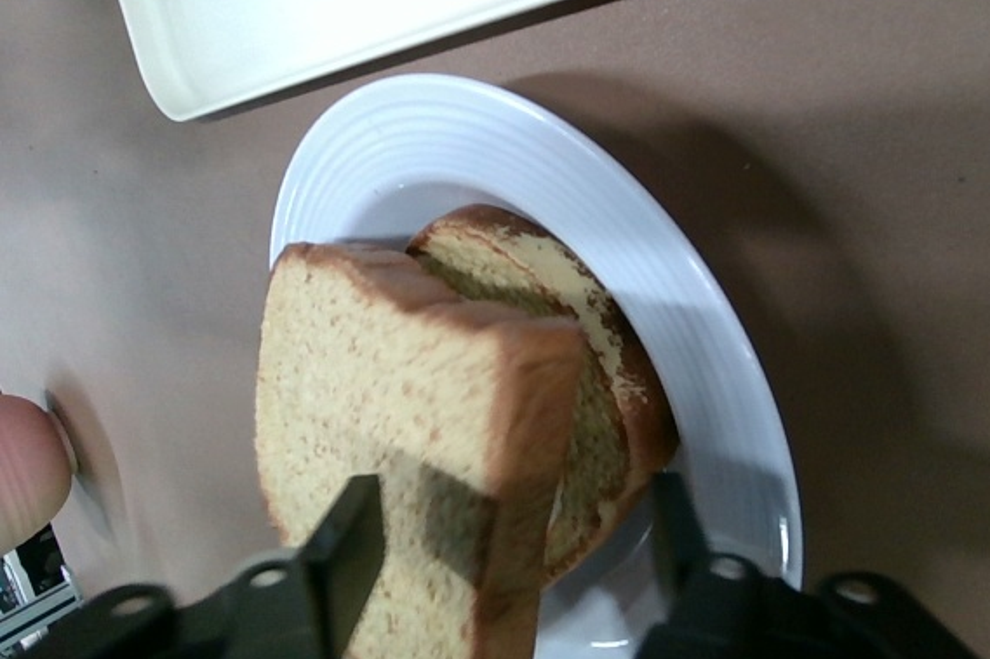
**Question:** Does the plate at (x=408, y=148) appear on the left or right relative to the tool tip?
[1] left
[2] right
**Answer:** 1

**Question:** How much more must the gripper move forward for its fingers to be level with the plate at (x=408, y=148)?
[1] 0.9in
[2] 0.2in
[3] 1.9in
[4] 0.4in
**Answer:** 3

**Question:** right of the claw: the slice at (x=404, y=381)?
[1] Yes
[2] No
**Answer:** 2

